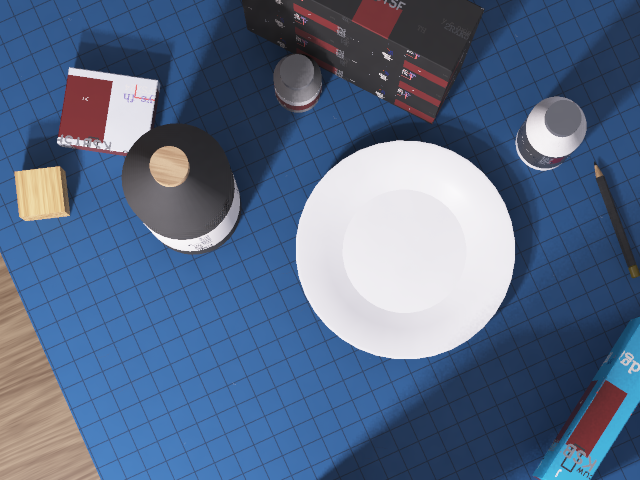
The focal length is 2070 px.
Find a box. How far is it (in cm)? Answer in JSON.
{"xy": [106, 111], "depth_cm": 187.5}
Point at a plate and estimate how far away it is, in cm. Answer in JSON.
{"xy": [405, 249], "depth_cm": 189.0}
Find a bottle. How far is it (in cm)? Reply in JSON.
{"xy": [297, 82], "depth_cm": 180.4}
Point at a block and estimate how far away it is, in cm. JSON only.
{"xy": [42, 193], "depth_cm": 185.7}
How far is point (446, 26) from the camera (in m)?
1.619
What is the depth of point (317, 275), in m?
1.876
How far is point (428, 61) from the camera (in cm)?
162.2
